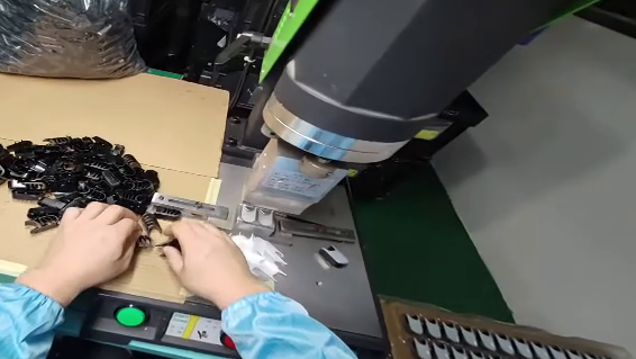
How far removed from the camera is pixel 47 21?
55.4 centimetres

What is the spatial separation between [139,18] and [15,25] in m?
0.75

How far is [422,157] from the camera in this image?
2.11 meters

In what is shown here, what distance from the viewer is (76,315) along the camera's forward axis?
1.309 feet

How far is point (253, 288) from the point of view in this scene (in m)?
0.42

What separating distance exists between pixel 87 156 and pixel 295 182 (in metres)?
0.35

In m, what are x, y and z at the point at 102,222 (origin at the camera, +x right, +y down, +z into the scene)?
(-0.247, 0.070, 0.371)

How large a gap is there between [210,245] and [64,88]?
0.62 meters

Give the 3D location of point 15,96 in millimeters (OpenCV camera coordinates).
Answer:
(-603, -234, 582)

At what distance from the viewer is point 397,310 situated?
0.81m

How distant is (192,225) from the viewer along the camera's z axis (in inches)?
17.77

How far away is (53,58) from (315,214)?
690 millimetres

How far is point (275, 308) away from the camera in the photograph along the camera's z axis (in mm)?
385

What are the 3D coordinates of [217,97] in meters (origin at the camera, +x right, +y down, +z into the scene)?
(-0.251, -0.283, 0.902)

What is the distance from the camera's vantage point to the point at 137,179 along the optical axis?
51.5cm

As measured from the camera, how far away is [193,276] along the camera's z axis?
39.9 cm
